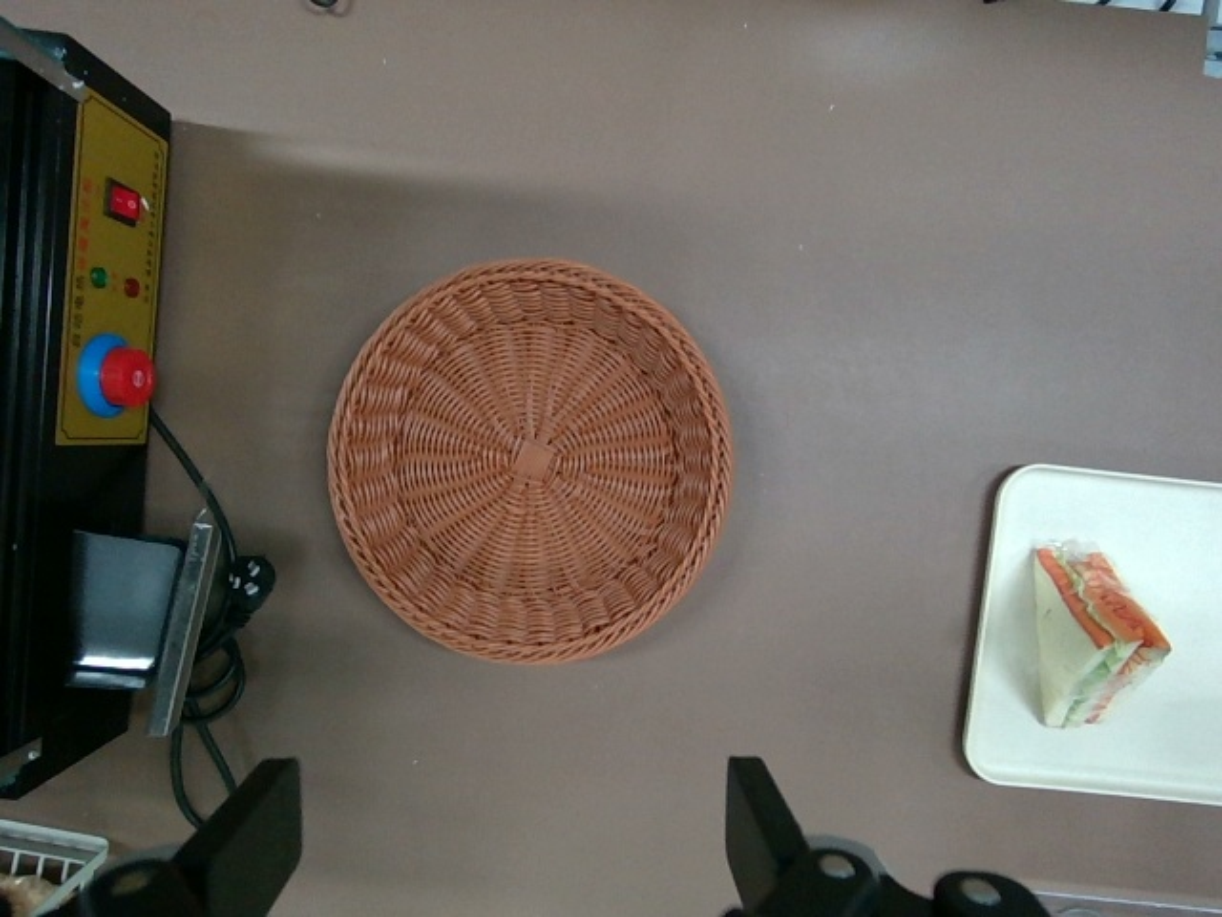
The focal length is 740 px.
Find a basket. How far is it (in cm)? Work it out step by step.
Location: (531, 467)
Opposite edges: (329, 461), (730, 461)
Apparent span = 730 − 329 = 401 px
Actual span ≈ 29.1 cm
Distance = focal length × actual span / apparent span = 740 × 29.1 / 401 = 53.7 cm
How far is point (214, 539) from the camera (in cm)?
51.3
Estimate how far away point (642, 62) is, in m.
0.581
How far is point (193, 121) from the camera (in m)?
0.572
